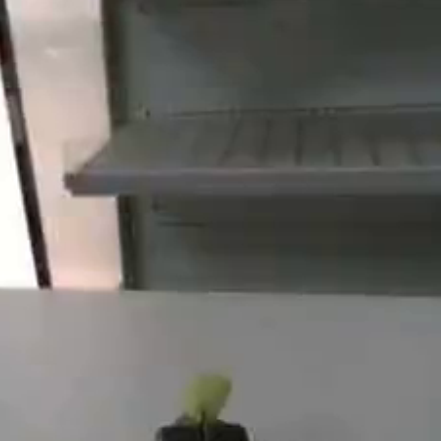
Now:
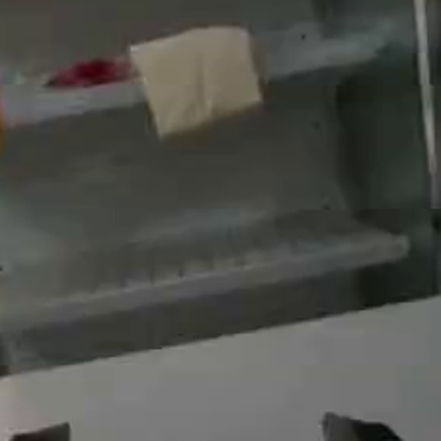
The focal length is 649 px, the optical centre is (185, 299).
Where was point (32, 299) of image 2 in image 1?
[187, 160]
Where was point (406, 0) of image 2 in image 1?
out of view
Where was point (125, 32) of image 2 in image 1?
out of view
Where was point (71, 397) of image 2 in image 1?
[288, 364]
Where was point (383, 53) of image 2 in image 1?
out of view
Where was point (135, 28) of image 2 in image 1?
out of view
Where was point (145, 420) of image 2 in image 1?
out of view
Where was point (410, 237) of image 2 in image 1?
out of view
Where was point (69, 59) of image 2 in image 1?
out of view
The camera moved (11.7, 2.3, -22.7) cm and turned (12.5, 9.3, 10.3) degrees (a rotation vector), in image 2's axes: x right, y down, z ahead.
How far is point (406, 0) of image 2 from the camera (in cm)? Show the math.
Match in image 1: out of view, so can't triangulate
Estimated depth ≈ 103.2 cm
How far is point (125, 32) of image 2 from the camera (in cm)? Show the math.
Match in image 1: out of view, so can't triangulate
Estimated depth ≈ 148.0 cm
